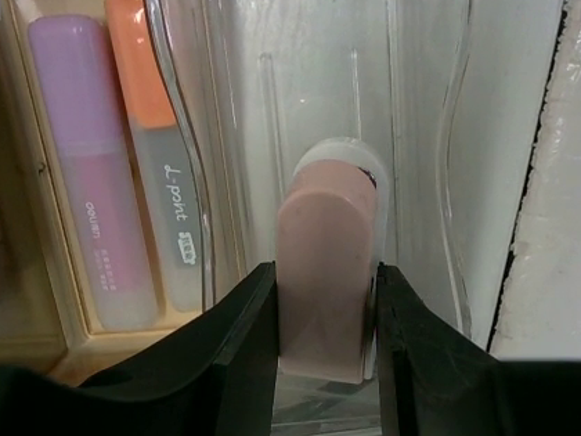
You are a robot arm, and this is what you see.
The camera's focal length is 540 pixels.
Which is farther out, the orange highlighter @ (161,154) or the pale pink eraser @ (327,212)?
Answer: The orange highlighter.
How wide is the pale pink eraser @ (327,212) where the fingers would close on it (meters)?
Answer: Roughly 0.022 m.
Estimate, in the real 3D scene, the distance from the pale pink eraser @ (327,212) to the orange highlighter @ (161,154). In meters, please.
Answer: Roughly 0.097 m.
